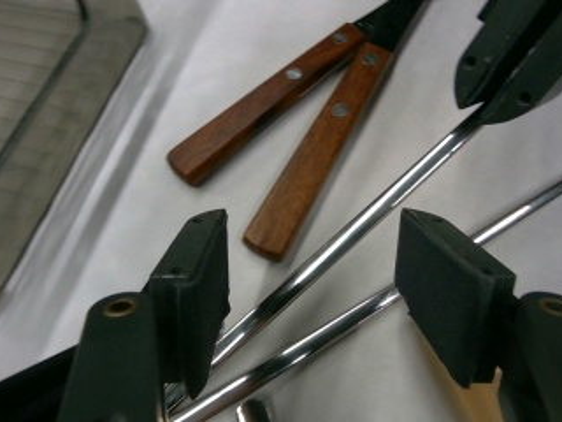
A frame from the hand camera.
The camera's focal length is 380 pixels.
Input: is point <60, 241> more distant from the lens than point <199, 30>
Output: nope
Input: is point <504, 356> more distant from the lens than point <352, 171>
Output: nope
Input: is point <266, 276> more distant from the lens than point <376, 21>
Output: nope
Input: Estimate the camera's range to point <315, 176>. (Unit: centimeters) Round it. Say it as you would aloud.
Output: fourteen centimetres
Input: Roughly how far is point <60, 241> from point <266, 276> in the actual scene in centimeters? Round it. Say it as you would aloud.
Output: eight centimetres
